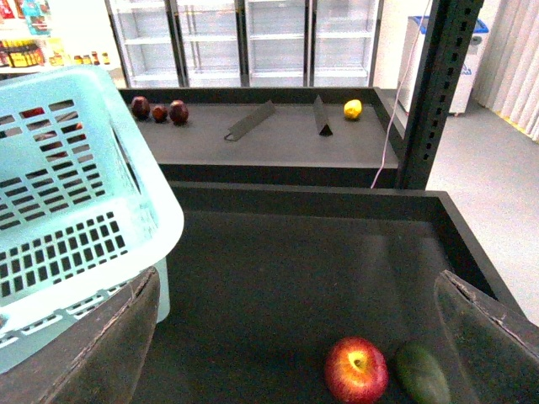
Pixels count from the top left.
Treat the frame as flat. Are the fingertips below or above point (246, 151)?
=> The fingertips appear below point (246, 151) in the frame.
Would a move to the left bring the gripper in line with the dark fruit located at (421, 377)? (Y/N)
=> N.
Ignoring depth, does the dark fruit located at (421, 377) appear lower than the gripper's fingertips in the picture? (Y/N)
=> Y.
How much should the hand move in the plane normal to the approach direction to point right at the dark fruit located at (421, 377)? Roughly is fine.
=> It's 0.19 m to the right and 0.33 m down in the gripper's frame.
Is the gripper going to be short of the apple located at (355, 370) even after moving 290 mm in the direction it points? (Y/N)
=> N.
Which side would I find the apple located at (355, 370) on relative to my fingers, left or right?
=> I'm going with right.
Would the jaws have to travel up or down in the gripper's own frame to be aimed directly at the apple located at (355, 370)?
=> In the end effector's frame, pointing straight at the apple located at (355, 370) requires the gripper to move down.
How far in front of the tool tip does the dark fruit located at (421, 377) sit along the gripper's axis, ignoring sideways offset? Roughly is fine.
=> Approximately 0.18 m.
